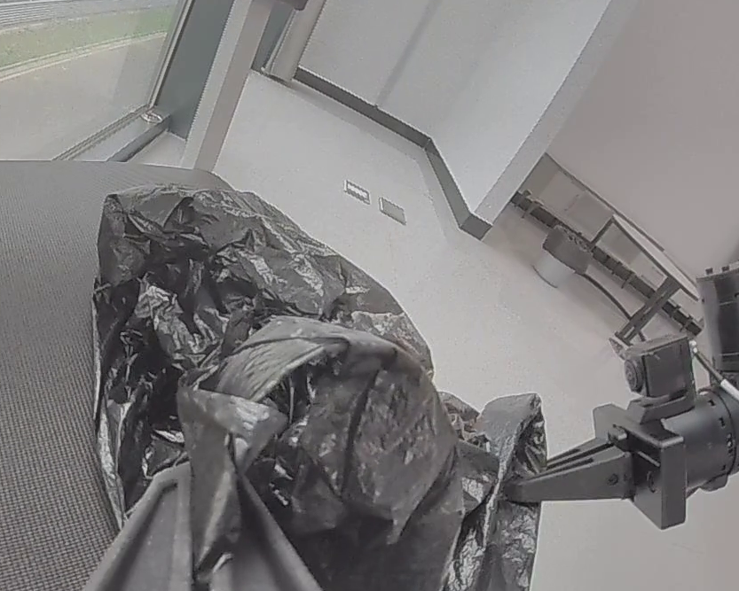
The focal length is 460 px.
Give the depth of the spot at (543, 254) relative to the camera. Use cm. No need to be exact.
It's roughly 244 centimetres from the lens.
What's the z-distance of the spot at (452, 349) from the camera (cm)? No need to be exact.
Around 139 centimetres.
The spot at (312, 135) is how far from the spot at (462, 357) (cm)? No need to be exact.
It comes to 132 centimetres.
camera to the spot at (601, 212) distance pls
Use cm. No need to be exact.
Maybe 302 centimetres.
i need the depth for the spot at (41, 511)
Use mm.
The depth is 137 millimetres.
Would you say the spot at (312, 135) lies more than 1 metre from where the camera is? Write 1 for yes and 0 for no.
1
